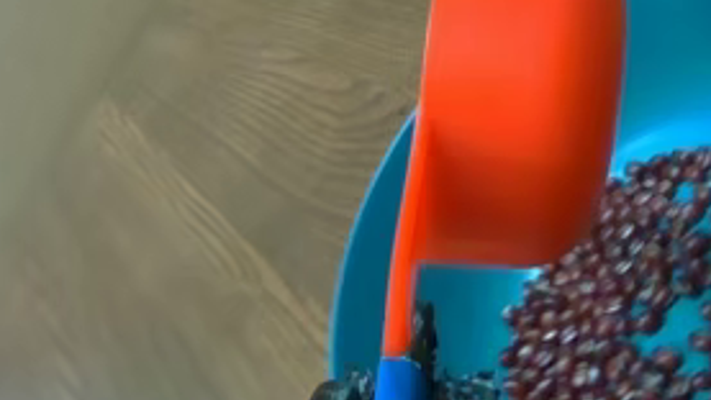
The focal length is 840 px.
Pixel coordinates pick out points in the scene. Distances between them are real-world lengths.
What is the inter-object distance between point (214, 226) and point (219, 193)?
28mm

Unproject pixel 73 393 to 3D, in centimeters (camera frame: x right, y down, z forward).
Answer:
(-20.2, 13.8, 63.2)

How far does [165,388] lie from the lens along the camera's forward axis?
0.536 m

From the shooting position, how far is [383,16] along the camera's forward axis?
543 millimetres

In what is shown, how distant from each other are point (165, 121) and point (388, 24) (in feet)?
0.949

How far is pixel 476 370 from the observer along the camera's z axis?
0.895 ft

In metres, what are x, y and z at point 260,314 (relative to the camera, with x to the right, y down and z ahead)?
(-0.053, 0.064, 0.493)

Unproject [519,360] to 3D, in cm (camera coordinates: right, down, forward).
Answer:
(5.3, 5.1, 27.1)

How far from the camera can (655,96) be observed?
25.8 cm

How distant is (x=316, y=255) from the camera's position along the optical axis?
1.563 feet

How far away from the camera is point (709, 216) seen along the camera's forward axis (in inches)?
9.59

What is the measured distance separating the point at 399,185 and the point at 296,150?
27.9cm

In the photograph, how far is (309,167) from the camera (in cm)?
52.5

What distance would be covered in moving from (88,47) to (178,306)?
45.6 cm

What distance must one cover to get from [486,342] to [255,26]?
18.76 inches

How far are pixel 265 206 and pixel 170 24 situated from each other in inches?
15.68

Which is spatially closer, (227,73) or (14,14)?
(227,73)

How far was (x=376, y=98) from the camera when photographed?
0.504m

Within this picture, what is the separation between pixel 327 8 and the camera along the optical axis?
2.003ft
